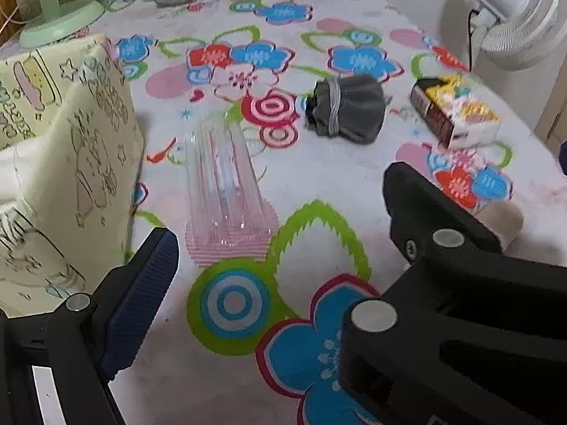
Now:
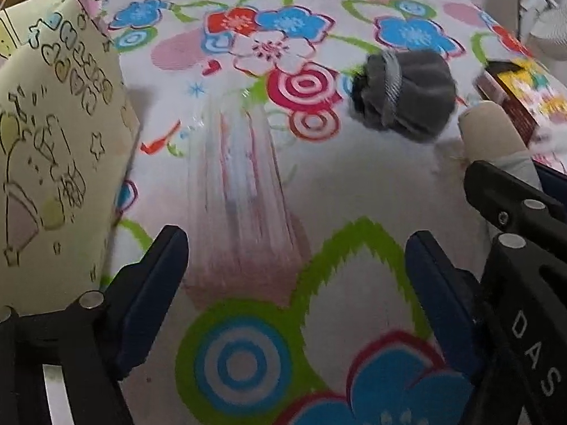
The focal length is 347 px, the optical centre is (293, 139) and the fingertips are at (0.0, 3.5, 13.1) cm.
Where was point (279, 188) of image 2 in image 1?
[255, 183]
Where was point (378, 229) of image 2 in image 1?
[327, 207]
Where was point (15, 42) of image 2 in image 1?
[47, 77]
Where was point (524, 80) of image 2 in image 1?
[447, 92]
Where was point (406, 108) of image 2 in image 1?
[347, 120]
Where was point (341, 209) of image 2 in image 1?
[300, 195]
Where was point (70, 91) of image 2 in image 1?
[105, 114]
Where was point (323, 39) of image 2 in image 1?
[285, 69]
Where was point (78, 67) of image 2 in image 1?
[108, 97]
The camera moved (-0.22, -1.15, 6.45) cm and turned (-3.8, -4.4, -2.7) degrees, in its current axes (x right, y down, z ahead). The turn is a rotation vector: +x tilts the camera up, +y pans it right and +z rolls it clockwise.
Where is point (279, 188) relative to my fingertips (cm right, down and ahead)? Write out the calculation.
Match in image 1: (255, 183)
Lens distortion: small
Corrected for the turn = (255, 183) rotated by (3.8, 4.4, 2.7) degrees = (280, 158)
Parallax in y = 158 - 188 = -30 px
Pixels from centre = 158 - 139 = 19 px
Depth = (focal length × move down - pixels from centre × move ahead) / parallax = (347 × (-1.15) - 19 × 6.45) / (-30) = (-399.05 - 122.55) / (-30) = -521.6 / (-30) = 17.4 cm
Right of the camera = (x - centre x) × depth / focal length = (279 - 293) × 17.4 / 347 = -0.7 cm
Down from the camera = (y - centre y) × depth / focal length = (188 - 139) × 17.4 / 347 = 2.5 cm
Offset = (right, down, depth) - fingertips = (-0.7, 2.5, 17.4) - (0.0, 3.5, 13.1) = (-0.7, -1.0, 4.3) cm
Between the fingers? no
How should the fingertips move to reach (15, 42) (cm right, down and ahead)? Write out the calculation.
Match in image 1: (47, 77)
Lens distortion: too large to triangulate
Estimated depth ≈ 13.8 cm
Right of the camera ≈ -15.1 cm
Down from the camera ≈ -5.2 cm
Offset = (right, down, depth) - fingertips = (-15.1, -5.2, 13.8) - (0.0, 3.5, 13.1) = (-15.1, -8.7, 0.7) cm
Between the fingers? no
